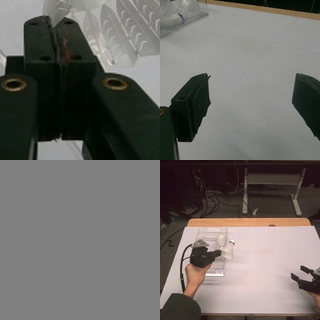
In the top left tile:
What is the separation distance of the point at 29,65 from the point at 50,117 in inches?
0.69

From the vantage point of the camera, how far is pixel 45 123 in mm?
89

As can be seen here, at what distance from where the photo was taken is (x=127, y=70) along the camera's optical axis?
291 millimetres

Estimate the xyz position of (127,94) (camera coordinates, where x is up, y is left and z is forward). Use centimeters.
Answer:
(-0.4, -1.2, 7.7)

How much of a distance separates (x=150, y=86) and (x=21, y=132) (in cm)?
24.4

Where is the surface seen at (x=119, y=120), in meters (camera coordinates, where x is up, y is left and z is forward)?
(-0.009, -0.008, 0.067)

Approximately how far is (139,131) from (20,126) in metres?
0.025

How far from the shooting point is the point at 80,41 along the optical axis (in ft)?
0.321

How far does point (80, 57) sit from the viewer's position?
0.291ft

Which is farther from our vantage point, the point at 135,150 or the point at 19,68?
the point at 19,68

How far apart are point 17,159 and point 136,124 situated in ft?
0.090

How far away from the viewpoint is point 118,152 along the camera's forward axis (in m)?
0.067

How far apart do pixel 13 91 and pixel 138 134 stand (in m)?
0.032

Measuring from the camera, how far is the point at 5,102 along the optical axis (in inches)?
2.73

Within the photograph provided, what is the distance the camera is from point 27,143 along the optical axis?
0.058m

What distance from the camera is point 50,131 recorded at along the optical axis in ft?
0.297

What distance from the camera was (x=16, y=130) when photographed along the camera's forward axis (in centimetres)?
6.1

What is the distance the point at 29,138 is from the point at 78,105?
0.031 metres

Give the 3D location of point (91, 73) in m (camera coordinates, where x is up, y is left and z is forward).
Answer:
(0.002, -0.003, 0.088)
